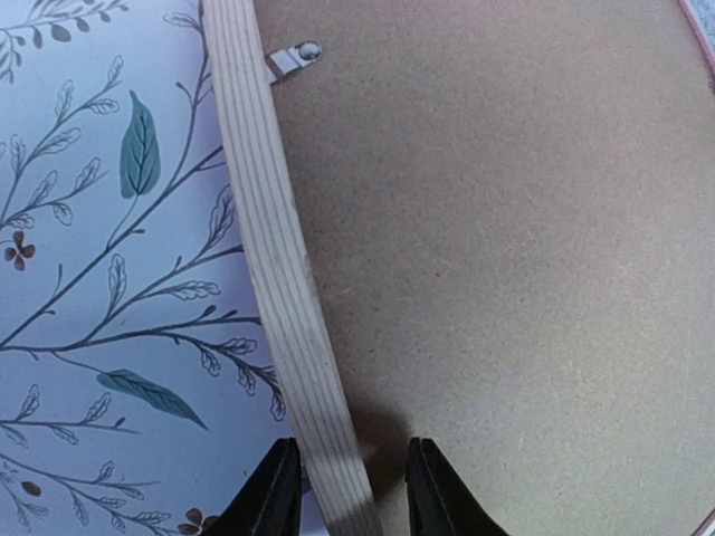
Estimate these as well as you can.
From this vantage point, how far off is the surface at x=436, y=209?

10.5 cm

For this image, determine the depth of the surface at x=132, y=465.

9.0 cm

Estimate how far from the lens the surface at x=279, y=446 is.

8.5 cm

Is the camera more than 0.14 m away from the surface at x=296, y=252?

no

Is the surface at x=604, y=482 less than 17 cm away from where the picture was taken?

yes

